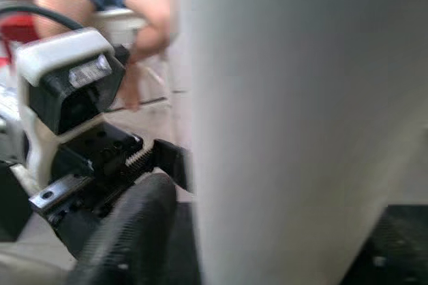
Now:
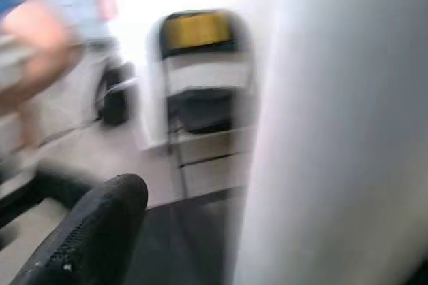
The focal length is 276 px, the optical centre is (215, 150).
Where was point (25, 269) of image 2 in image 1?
on the gripper
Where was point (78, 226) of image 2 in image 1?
on the gripper
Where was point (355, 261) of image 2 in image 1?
out of view
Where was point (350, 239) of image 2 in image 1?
out of view
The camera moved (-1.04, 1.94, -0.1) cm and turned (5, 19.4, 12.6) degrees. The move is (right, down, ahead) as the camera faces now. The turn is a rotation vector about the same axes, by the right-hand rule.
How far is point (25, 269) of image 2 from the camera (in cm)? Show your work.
Match in image 1: it moves with the camera, so can't triangulate
Depth by eye ≈ 5.7 cm
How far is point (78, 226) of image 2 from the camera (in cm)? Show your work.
Match in image 1: it moves with the camera, so can't triangulate
Depth by eye ≈ 6.5 cm
